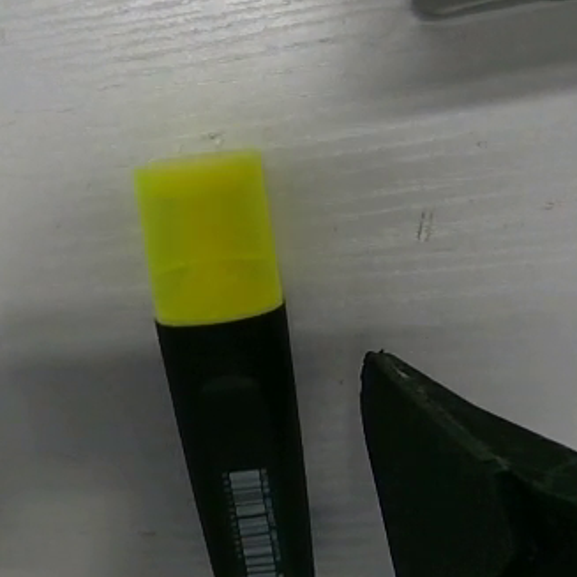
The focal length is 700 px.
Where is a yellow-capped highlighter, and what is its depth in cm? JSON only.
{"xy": [207, 221], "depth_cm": 13.5}
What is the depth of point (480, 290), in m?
0.150
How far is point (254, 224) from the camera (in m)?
0.137
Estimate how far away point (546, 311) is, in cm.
15.0
